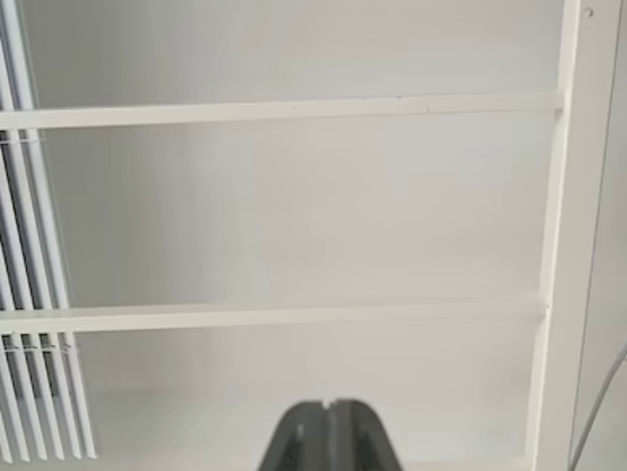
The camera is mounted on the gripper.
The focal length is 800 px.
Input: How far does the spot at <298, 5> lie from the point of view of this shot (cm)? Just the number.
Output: 94.3
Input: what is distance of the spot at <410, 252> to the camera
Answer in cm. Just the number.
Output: 102.2
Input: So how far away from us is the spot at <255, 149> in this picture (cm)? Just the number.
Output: 98.5
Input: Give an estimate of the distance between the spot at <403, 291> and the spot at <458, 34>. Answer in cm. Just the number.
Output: 31.6
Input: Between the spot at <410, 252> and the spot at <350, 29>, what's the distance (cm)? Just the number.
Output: 27.7
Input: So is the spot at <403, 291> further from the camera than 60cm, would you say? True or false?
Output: True
